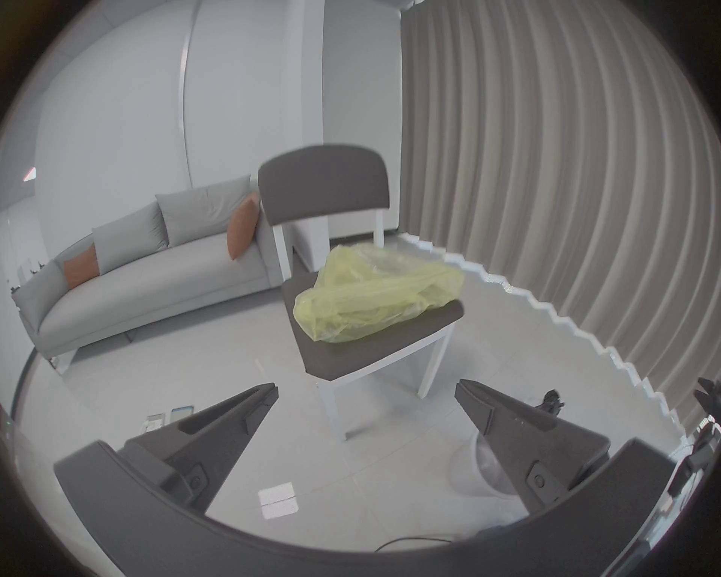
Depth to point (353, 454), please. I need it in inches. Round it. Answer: 20in
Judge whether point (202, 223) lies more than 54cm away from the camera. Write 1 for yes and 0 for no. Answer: 1
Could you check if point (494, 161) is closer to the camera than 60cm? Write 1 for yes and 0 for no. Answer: 0
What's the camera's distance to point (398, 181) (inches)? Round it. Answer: 81in
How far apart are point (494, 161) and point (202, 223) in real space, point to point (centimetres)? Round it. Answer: 224cm
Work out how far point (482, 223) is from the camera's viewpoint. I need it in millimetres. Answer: 1431mm
